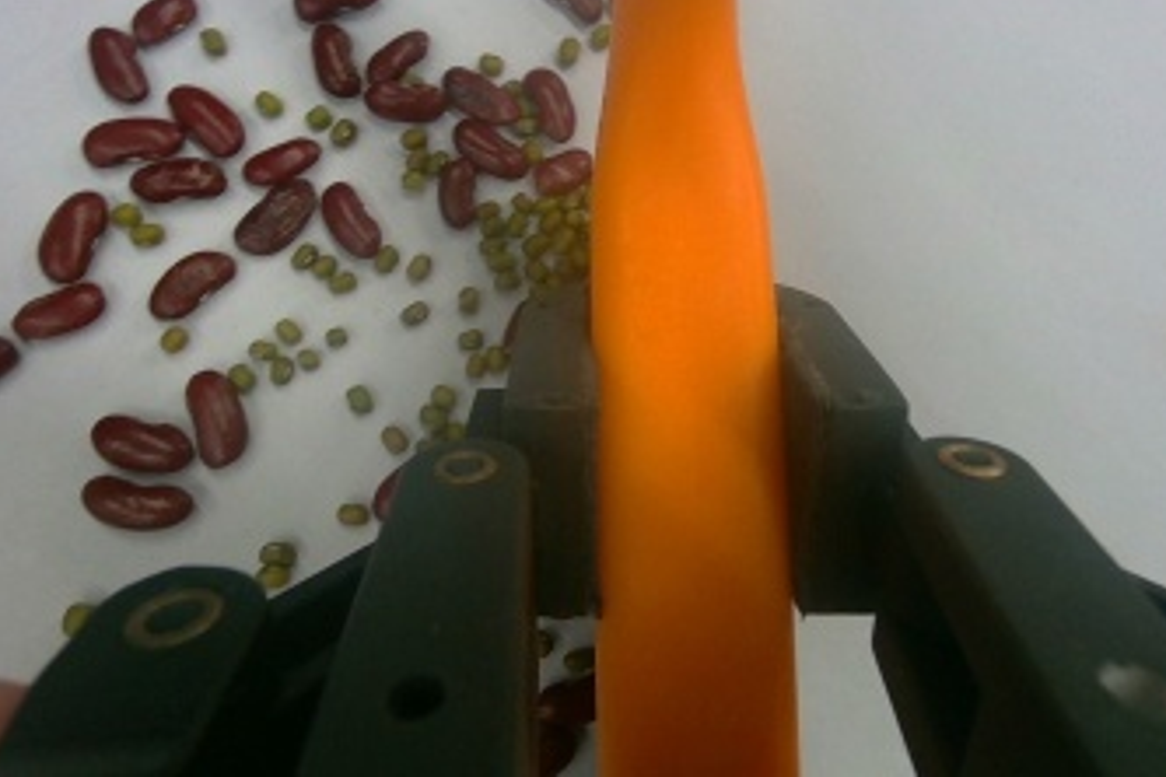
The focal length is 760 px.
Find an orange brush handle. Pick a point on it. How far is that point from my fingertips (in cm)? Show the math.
Where the fingertips would meet: pixel (675, 401), depth ≈ 11.2 cm
Orange brush handle: pixel (695, 673), depth ≈ 7.3 cm
Forward = object depth − fingertip depth = 7.3 − 11.2 = -3.9 cm
Right of the fingertips ≈ -0.1 cm
Down from the fingertips ≈ 2.4 cm
Straight-line distance = √(forward² + right² + down²) = √((-3.9)² + (-0.1)² + 2.4²) = 4.6 cm
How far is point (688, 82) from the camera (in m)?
0.08
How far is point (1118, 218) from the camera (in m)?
0.20
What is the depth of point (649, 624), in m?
0.07
